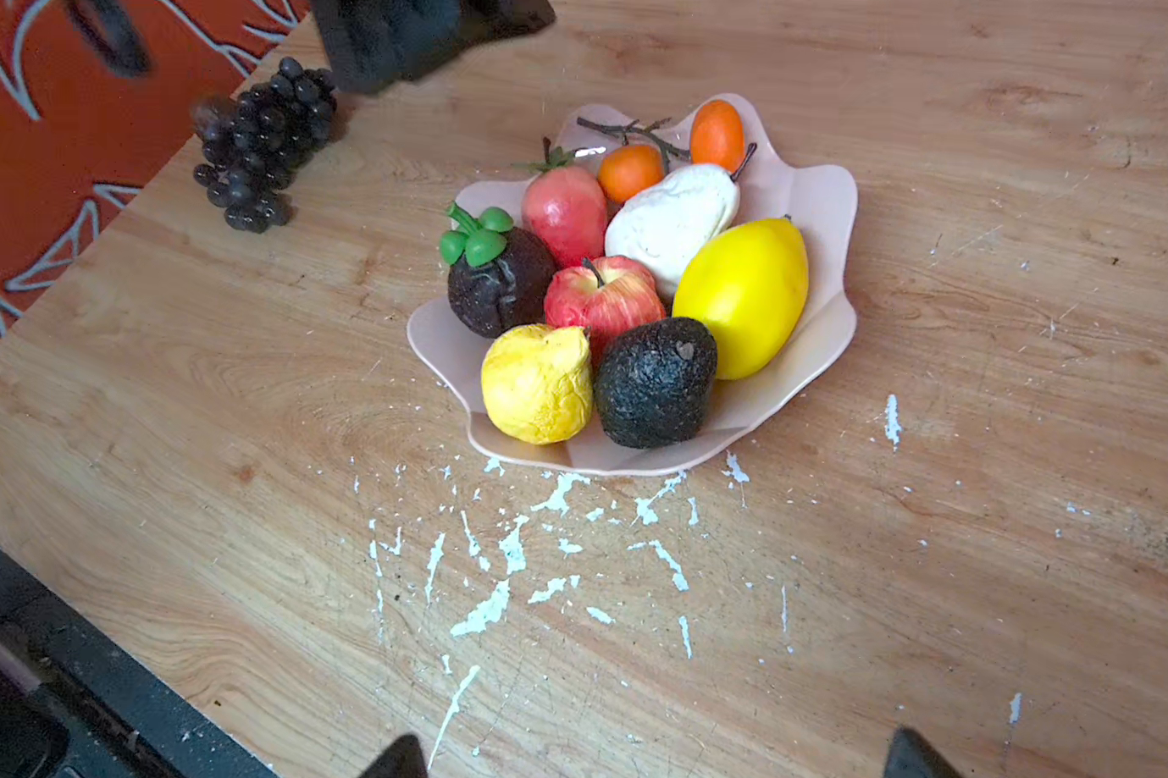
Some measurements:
If the fruit bowl @ (x=814, y=195) must leave the photo by the nearest side, which way does it travel, left or right?
Right.
Which side of the image, left or right, is farther from the fruit bowl @ (x=814, y=195)?
Left.
